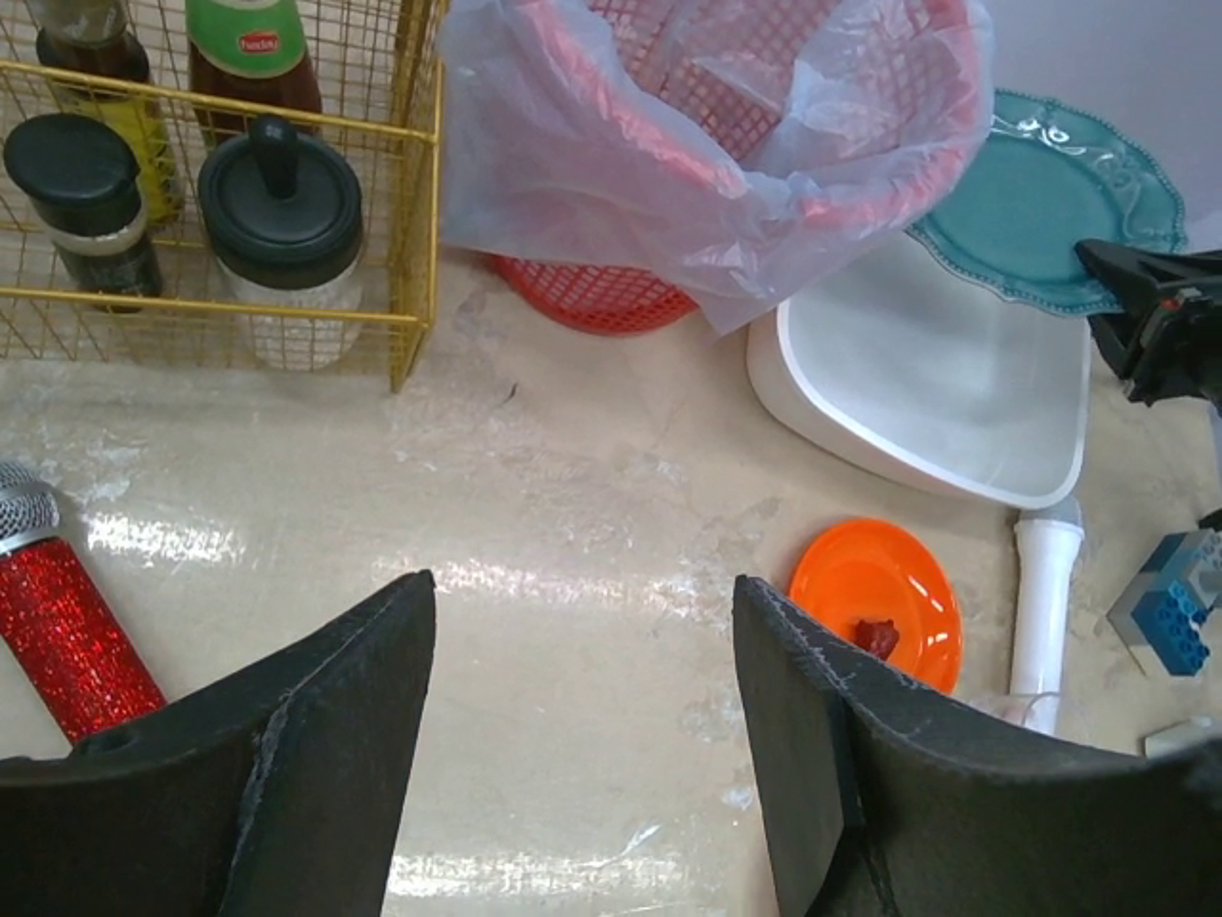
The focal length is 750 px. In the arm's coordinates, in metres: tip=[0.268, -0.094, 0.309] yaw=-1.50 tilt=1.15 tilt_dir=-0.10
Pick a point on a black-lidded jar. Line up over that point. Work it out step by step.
Black-lidded jar: pixel (73, 167)
Where the gripper would land: (407, 646)
Gap right in the picture ≈ -0.152 m
Gap up in the picture ≈ 0.168 m
Picture right, in the arm's axes = (cos(yaw), sin(yaw)) = (cos(-1.50), sin(-1.50)) = (0.071, -0.997)
Picture up, in the arm's axes = (-sin(yaw), cos(yaw)) = (0.997, 0.071)
Move = gap right × picture right + gap up × picture up = -0.152 × (0.071, -0.997) + 0.168 × (0.997, 0.071) = (0.157, 0.163) m
New position = tip + move = (0.268, -0.094) + (0.157, 0.163) = (0.425, 0.069) m
Length of the move = √(0.157² + 0.163²) = 0.226 m
Lined up already (within 0.02 m)? 0.226 ≥ 0.02, so no
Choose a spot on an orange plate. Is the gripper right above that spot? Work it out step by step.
Orange plate: pixel (863, 572)
Where the gripper would land: (407, 646)
Gap right in the picture ≈ 0.316 m
Gap up in the picture ≈ 0.056 m
Picture right, in the arm's axes = (cos(yaw), sin(yaw)) = (cos(-1.50), sin(-1.50)) = (0.071, -0.997)
Picture up, in the arm's axes = (-sin(yaw), cos(yaw)) = (0.997, 0.071)
Move = gap right × picture right + gap up × picture up = 0.316 × (0.071, -0.997) + 0.056 × (0.997, 0.071) = (0.078, -0.311) m
New position = tip + move = (0.268, -0.094) + (0.078, -0.311) = (0.346, -0.405) m
Length of the move = √(0.078² + (-0.311)²) = 0.321 m
Lined up (within 0.02 m)? 0.321 ≥ 0.02, so no
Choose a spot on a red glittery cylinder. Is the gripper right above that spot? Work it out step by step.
Red glittery cylinder: pixel (62, 631)
Where the gripper would land: (407, 646)
Gap right in the picture ≈ -0.153 m
Gap up in the picture ≈ 0.002 m
Picture right, in the arm's axes = (cos(yaw), sin(yaw)) = (cos(-1.50), sin(-1.50)) = (0.071, -0.997)
Picture up, in the arm's axes = (-sin(yaw), cos(yaw)) = (0.997, 0.071)
Move = gap right × picture right + gap up × picture up = -0.153 × (0.071, -0.997) + 0.002 × (0.997, 0.071) = (-0.009, 0.153) m
New position = tip + move = (0.268, -0.094) + (-0.009, 0.153) = (0.259, 0.059) m
Length of the move = √((-0.009)² + 0.153²) = 0.153 m
Lined up (within 0.02 m)? 0.153 ≥ 0.02, so no
